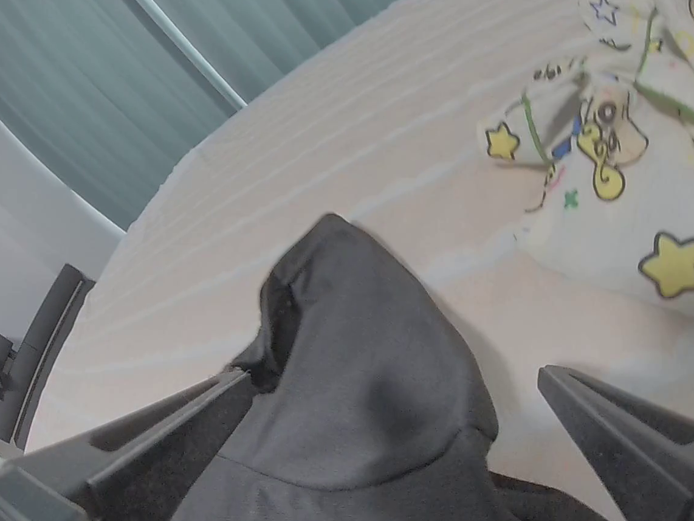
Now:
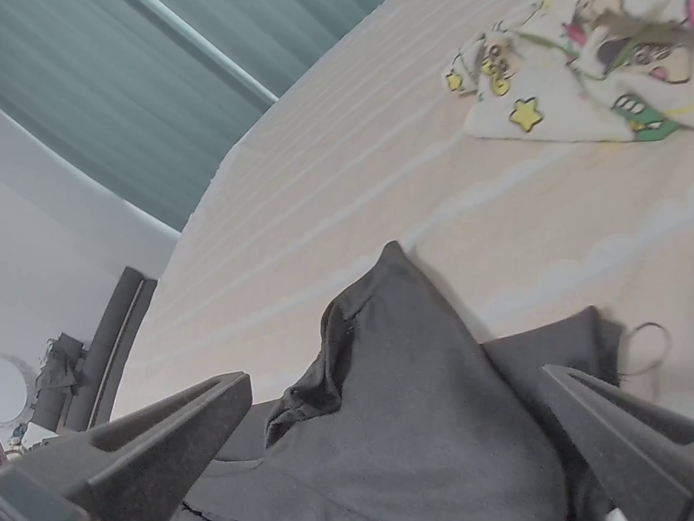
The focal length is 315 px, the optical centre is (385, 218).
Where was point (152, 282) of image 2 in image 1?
[90, 284]
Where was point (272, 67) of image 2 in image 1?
[247, 71]
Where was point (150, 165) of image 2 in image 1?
[104, 156]
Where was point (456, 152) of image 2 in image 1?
[500, 285]
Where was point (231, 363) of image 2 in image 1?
hidden
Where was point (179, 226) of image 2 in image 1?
[125, 224]
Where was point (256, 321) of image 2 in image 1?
hidden
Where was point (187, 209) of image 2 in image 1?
[136, 206]
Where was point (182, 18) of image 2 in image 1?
[159, 2]
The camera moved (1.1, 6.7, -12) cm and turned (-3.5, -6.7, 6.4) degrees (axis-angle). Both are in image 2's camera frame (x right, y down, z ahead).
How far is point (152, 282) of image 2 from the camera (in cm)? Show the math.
Same point in image 1: (90, 284)
Lens distortion: too large to triangulate
Estimated depth ~ 194.9 cm
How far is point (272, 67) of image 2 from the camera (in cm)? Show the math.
Same point in image 1: (247, 71)
Lens distortion: too large to triangulate
Estimated depth ~ 141.8 cm
